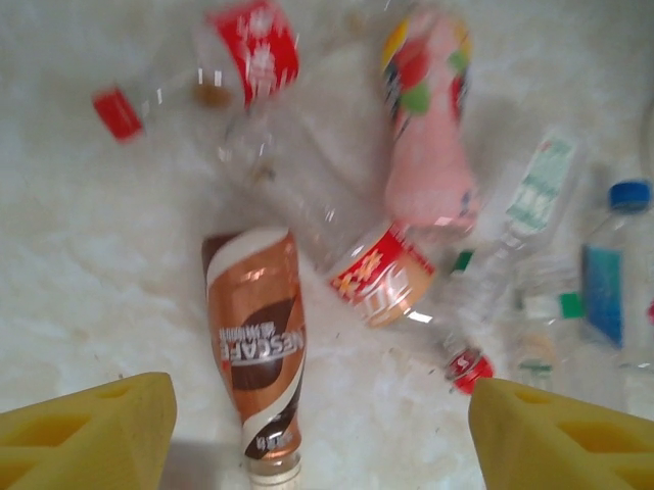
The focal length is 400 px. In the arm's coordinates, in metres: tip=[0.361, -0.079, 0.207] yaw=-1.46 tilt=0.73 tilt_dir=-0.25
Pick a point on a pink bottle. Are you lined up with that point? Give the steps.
Pink bottle: pixel (432, 198)
Going straight down, the gripper lands at: (249, 361)
Error right in the picture ≈ 0.112 m
Error up in the picture ≈ 0.101 m
Picture right, in the arm's axes = (cos(yaw), sin(yaw)) = (cos(-1.46), sin(-1.46)) = (0.111, -0.994)
Picture up, in the arm's axes = (-sin(yaw), cos(yaw)) = (0.994, 0.111)
Move = error right · picture right + error up · picture up = 0.112 · (0.111, -0.994) + 0.101 · (0.994, 0.111) = (0.113, -0.100) m
Target = tip + move = (0.361, -0.079) + (0.113, -0.100) = (0.474, -0.179) m
Length of the move = √(0.113² + (-0.100)²) = 0.151 m
Lined up (within 0.02 m)? 0.151 ≥ 0.02, so no
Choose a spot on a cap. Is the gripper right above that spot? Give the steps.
Cap: pixel (629, 196)
Going straight down, the gripper lands at: (249, 361)
Error right in the picture ≈ 0.323 m
Error up in the picture ≈ 0.132 m
Picture right, in the arm's axes = (cos(yaw), sin(yaw)) = (cos(-1.46), sin(-1.46)) = (0.111, -0.994)
Picture up, in the arm's axes = (-sin(yaw), cos(yaw)) = (0.994, 0.111)
Move = error right · picture right + error up · picture up = 0.323 · (0.111, -0.994) + 0.132 · (0.994, 0.111) = (0.167, -0.306) m
Target = tip + move = (0.361, -0.079) + (0.167, -0.306) = (0.528, -0.385) m
Length of the move = √(0.167² + (-0.306)²) = 0.349 m
Lined up (within 0.02 m)? 0.349 ≥ 0.02, so no
